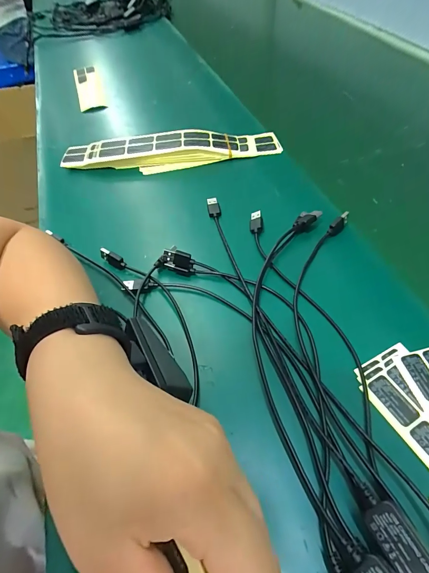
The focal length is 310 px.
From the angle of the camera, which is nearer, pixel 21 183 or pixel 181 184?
pixel 181 184

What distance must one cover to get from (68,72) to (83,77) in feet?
0.123

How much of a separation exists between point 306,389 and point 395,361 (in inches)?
3.14

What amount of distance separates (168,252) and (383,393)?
22.6 cm

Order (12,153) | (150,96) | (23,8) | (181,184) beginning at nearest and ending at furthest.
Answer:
1. (181,184)
2. (150,96)
3. (12,153)
4. (23,8)

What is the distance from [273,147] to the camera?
1.461 feet

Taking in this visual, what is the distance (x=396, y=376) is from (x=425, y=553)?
115 millimetres

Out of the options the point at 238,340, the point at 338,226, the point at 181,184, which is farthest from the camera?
the point at 181,184

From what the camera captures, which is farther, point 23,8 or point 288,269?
point 23,8

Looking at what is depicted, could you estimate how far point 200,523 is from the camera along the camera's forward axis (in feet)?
0.320

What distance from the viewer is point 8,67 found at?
4.460 feet

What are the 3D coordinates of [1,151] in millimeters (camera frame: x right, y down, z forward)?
(-698, -442, 1008)

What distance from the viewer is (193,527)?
9.8 centimetres

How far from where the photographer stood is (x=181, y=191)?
42.7 cm

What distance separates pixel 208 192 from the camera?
427 mm

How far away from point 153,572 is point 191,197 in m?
0.390

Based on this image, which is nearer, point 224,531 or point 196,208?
point 224,531

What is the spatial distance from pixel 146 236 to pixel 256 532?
0.408m

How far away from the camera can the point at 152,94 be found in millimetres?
759

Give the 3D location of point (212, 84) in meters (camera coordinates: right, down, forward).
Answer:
(-0.004, -0.408, 0.624)

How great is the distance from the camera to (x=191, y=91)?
658 millimetres

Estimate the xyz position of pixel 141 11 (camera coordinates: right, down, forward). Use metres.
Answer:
(-0.194, -0.728, 0.818)

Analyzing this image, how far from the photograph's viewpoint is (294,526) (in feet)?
0.686
